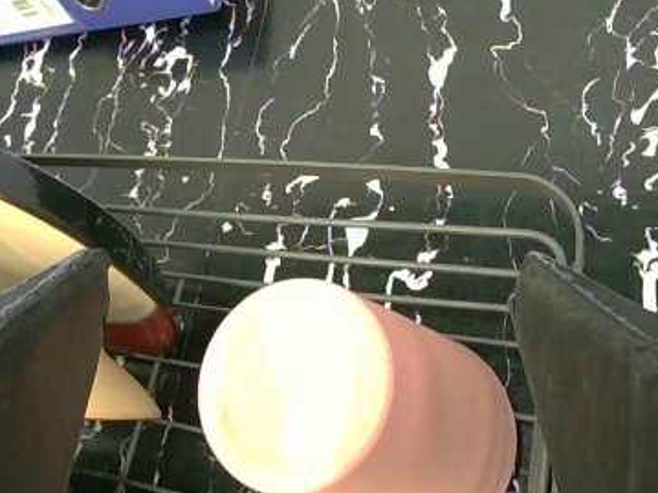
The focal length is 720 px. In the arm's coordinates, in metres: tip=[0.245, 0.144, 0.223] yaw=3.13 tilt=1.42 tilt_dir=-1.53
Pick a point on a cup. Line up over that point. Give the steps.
Cup: pixel (360, 418)
Where the gripper would land: (384, 347)
Gap right in the image ≈ -0.009 m
Gap up in the image ≈ -0.018 m
Image right, in the arm's axes = (cos(yaw), sin(yaw)) = (cos(3.13), sin(3.13)) = (-1.000, 0.012)
Image up, in the arm's axes = (-sin(yaw), cos(yaw)) = (-0.012, -1.000)
Move = gap right × image right + gap up × image up = -0.009 × (-1.000, 0.012) + (-0.018) × (-0.012, -1.000) = (0.009, 0.018) m
Target = tip + move = (0.245, 0.144) + (0.009, 0.018) = (0.254, 0.162) m
Distance to move = √(0.009² + 0.018²) = 0.02012 m
Lined up to begin with (within 0.02 m)? 0.02012 ≥ 0.02, so no
